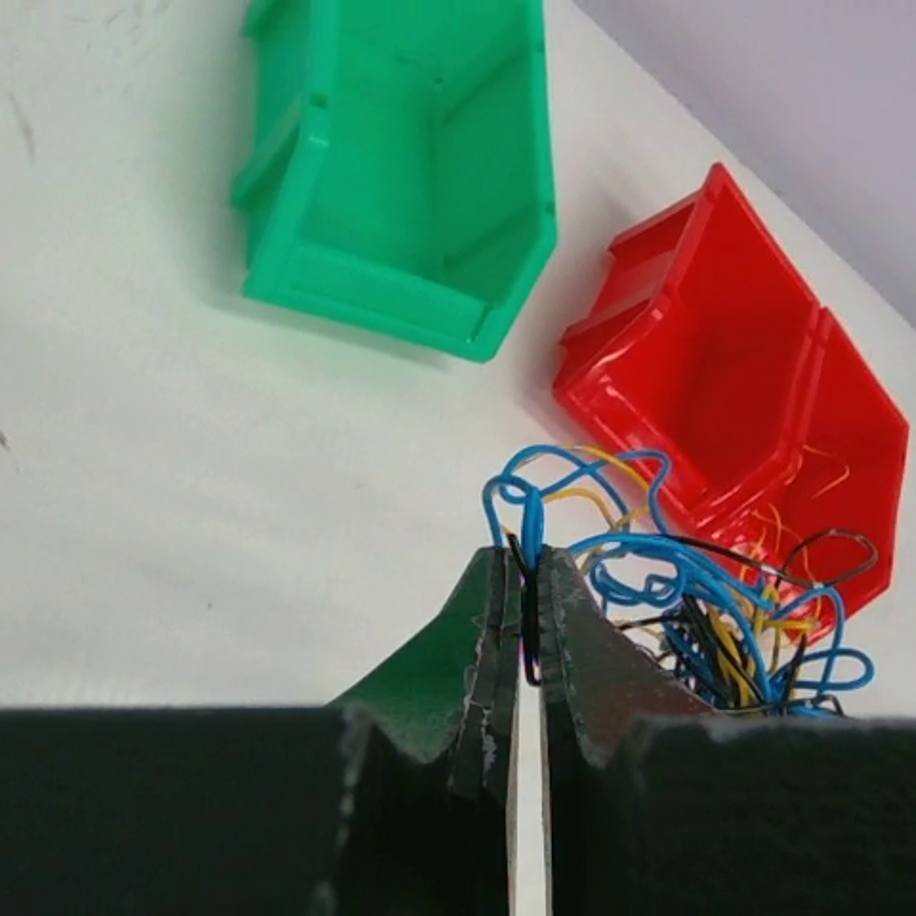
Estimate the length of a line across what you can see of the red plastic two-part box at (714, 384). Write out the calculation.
True size ≈ 27.0 cm
Edges: (611, 243), (871, 597)
Apparent size = √((871 − 611)² + (597 − 243)²) = 439 px
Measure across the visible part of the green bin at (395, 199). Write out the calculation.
True size ≈ 13.5 cm
Edges: (235, 180), (552, 180)
Apparent size = 552 − 235 = 317 px
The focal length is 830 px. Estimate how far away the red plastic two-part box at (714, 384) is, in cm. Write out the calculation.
Distance from the camera = focal length × true size ÷ apparent size = 830 × 27.0 ÷ 439 = 51.0 cm
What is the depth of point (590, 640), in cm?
9.7
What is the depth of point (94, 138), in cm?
32.5
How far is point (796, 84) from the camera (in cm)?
62.9
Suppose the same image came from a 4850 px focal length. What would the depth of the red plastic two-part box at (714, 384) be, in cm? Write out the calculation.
Distance from the camera = focal length × true size ÷ apparent size = 4850 × 27.0 ÷ 439 = 298.3 cm
